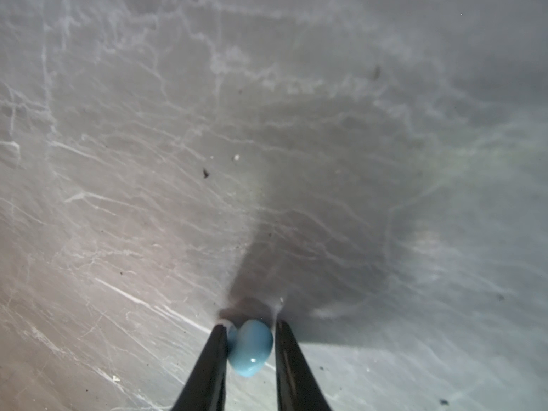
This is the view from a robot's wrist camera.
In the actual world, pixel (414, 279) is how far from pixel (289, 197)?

4.3 cm

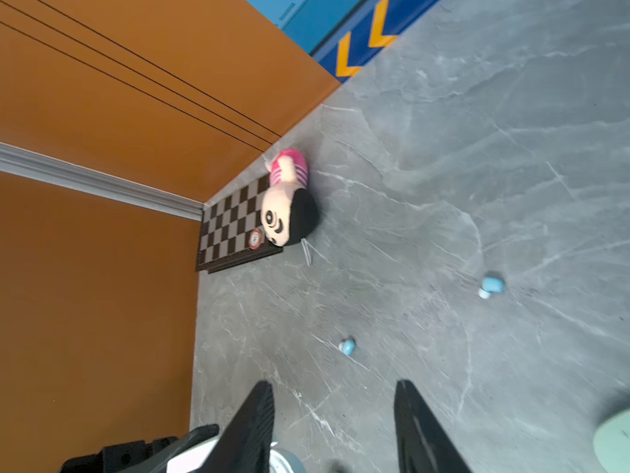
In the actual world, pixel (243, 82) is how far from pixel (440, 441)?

65.2 cm

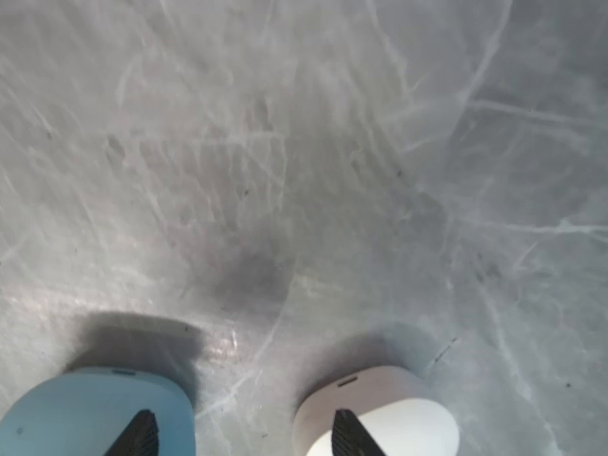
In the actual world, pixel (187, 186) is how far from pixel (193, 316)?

4.7 cm

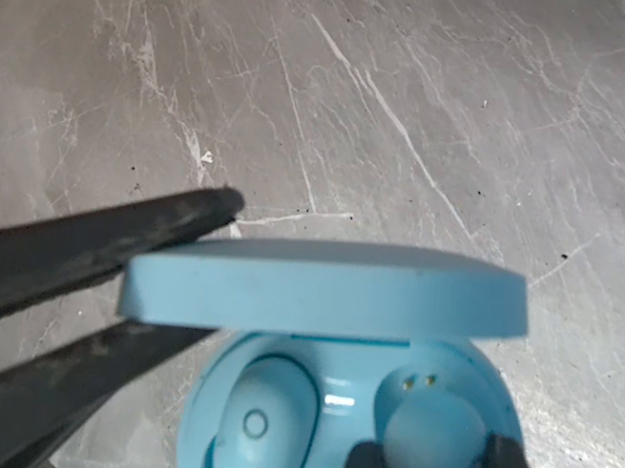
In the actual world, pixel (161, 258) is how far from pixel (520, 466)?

5.3 cm

